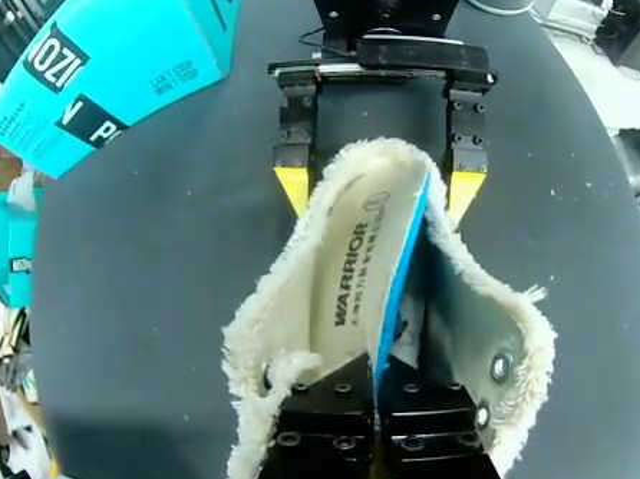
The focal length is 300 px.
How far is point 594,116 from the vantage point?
0.597 ft

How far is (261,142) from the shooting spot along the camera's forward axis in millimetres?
226

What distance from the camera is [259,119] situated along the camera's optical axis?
9.21 inches

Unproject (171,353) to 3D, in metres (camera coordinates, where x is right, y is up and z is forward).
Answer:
(-0.113, -0.081, 0.193)

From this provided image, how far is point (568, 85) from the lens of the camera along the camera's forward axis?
0.196 m

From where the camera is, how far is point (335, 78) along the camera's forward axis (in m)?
0.168

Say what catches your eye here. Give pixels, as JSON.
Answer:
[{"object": "insole", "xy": [355, 270]}]

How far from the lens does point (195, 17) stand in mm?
179

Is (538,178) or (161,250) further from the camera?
(161,250)

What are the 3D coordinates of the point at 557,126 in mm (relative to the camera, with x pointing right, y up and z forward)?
(195, 100, 186)

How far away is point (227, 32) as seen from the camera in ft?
0.822

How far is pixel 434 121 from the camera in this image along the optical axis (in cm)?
20.4

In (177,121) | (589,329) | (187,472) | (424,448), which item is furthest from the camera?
(177,121)

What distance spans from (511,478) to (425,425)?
0.505 feet

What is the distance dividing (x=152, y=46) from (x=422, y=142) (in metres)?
0.237

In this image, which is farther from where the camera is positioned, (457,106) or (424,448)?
(457,106)

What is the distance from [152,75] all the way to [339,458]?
11.78 inches

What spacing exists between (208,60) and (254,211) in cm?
15.0
